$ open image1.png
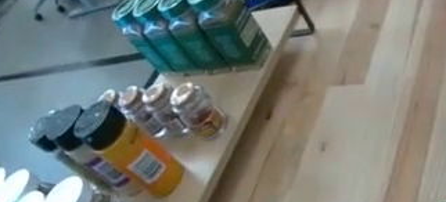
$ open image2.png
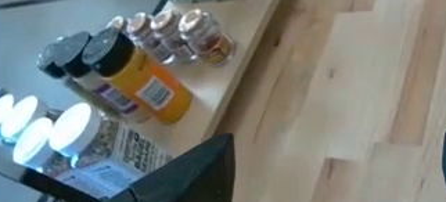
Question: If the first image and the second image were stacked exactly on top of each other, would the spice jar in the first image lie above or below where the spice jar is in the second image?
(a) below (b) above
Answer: (a) below

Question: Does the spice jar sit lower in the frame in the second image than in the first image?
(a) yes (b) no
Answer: (b) no

